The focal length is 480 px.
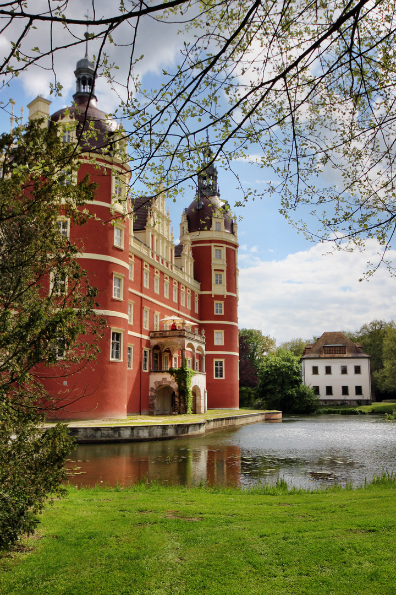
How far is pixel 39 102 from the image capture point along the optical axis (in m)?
23.4

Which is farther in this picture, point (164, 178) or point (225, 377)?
point (225, 377)

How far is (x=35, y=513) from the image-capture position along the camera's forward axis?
16.6 feet

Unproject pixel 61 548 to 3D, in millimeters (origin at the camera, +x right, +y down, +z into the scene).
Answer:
(-1476, 2723, 5203)

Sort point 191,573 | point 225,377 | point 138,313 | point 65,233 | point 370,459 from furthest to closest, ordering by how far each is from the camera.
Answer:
1. point 225,377
2. point 138,313
3. point 65,233
4. point 370,459
5. point 191,573

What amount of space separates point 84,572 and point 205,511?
2.40 meters

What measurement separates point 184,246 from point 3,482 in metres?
38.9

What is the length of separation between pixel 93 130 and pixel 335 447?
53.6ft

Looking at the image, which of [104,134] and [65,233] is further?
[65,233]

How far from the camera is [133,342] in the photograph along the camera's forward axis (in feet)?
97.4

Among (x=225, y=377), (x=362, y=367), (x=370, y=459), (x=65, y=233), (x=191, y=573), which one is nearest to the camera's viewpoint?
(x=191, y=573)

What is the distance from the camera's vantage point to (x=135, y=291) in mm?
30406

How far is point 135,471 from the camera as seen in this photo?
40.2 feet

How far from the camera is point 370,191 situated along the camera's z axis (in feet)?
20.6

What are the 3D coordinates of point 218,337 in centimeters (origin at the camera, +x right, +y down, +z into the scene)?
(192, 371, 4466)

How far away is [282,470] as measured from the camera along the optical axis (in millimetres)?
12445

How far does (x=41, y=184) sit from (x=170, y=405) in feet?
99.4

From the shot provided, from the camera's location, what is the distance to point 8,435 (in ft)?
17.2

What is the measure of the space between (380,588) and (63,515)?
4181 millimetres

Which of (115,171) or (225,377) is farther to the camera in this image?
(225,377)

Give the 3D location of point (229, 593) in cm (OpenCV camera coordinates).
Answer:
(28, 257, 418)

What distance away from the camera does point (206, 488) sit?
9.52 metres

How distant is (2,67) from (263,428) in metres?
27.3
